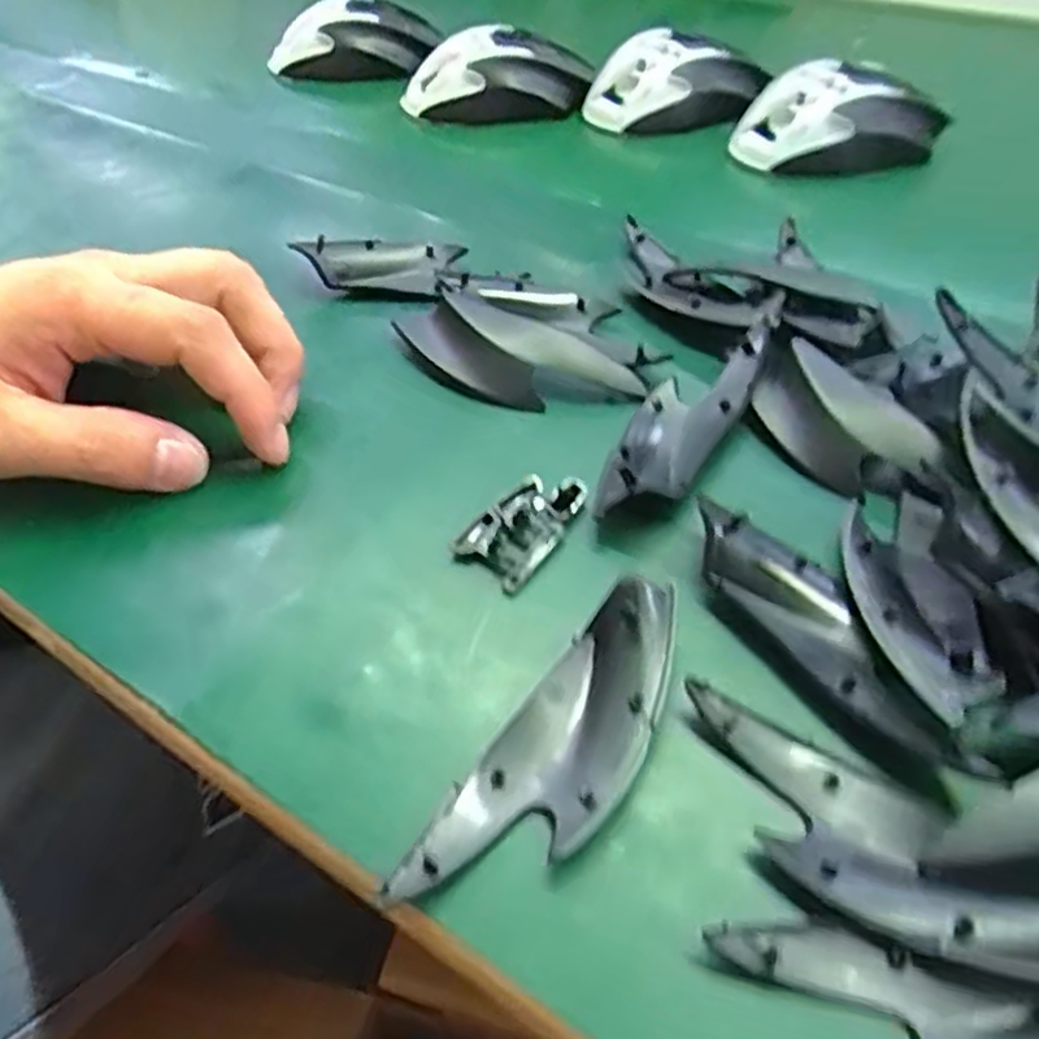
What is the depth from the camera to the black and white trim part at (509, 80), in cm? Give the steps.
Edge pixels: (411, 77), (593, 76)
Actual size across the view ≈ 11.1 cm
Size in pixels = √((593 − 411)² + (77 − 76)²) = 182 px
Focal length ≈ 820 px
Distance from the camera = focal length × actual size / size in pixels = 820 × 11.1 / 182 = 50.0 cm
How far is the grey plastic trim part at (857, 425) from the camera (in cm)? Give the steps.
Edge pixels: (767, 356), (938, 464)
Actual size across the view ≈ 6.7 cm
Size in pixels = √((938 − 767)² + (464 − 356)²) = 202 px
Distance from the camera = focal length × actual size / size in pixels = 820 × 6.7 / 202 = 27.2 cm
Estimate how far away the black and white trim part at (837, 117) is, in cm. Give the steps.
Edge pixels: (737, 123), (950, 121)
Actual size across the view ≈ 10.9 cm
Size in pixels = √((950 − 737)² + (123 − 121)²) = 213 px
Distance from the camera = focal length × actual size / size in pixels = 820 × 10.9 / 213 = 42.0 cm
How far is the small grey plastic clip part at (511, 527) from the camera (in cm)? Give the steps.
Edge pixels: (581, 480), (497, 576)
Actual size across the view ≈ 4.0 cm
Size in pixels = √((581 − 497)² + (576 − 480)²) = 128 px
Distance from the camera = focal length × actual size / size in pixels = 820 × 4.0 / 128 = 25.6 cm
